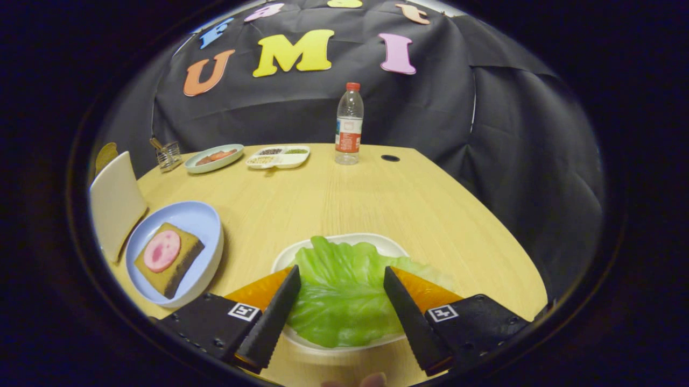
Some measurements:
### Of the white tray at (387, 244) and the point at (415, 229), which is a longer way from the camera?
The point at (415, 229).

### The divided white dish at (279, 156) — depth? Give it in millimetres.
Around 431 mm.

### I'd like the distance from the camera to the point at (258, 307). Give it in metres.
Around 0.069 m.

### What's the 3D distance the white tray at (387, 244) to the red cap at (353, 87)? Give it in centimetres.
Around 38.3 cm.

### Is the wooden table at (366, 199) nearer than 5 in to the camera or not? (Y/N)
N.

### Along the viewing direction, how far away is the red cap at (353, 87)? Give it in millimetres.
Around 324 mm.

